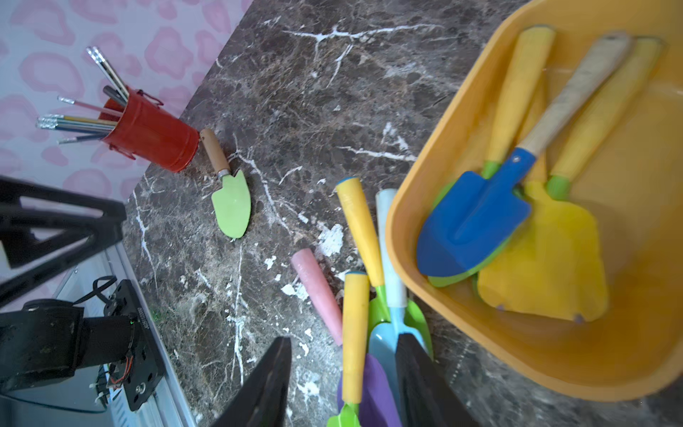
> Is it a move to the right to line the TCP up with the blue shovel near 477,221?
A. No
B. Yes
B
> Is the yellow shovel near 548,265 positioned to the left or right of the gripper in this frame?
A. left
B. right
B
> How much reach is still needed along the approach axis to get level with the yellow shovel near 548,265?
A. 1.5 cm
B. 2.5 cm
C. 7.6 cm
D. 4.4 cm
C
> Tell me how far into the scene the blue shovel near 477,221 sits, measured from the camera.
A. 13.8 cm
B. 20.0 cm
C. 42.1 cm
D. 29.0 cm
B
